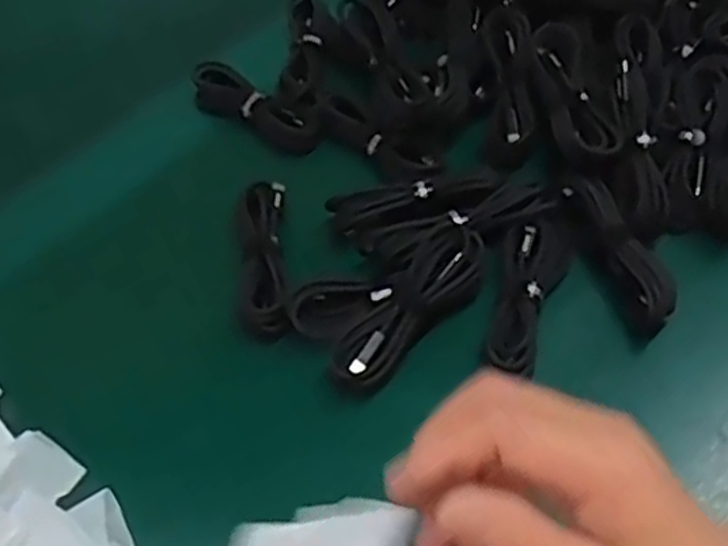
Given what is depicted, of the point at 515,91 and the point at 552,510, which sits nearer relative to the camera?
the point at 552,510

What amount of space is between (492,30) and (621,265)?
0.199 metres

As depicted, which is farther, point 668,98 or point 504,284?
point 668,98

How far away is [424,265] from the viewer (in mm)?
454

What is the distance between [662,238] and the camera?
48.4cm

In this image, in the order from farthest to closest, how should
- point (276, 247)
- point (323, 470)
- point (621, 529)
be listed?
point (276, 247) > point (323, 470) > point (621, 529)

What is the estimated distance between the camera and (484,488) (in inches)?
10.50

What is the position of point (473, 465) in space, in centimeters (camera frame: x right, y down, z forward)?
(3.7, 6.4, 26.8)

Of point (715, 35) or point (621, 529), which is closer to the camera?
point (621, 529)

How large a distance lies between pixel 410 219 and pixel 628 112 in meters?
0.149

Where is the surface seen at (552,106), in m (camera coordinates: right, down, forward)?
(0.120, -0.106, 0.508)

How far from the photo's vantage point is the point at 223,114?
587 mm

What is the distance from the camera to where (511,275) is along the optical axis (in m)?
0.461

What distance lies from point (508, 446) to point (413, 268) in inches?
7.81

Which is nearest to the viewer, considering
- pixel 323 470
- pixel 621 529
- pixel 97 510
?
pixel 621 529

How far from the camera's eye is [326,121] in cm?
55.5

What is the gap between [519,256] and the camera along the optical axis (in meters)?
0.470

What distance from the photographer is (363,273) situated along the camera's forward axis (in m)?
0.481

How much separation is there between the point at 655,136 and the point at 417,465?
30.2 cm

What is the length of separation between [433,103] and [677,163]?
15.5 cm

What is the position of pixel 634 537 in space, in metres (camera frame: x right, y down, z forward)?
(0.088, 0.086, 0.260)

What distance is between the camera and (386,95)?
1.785 feet

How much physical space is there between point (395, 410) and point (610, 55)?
0.281 m
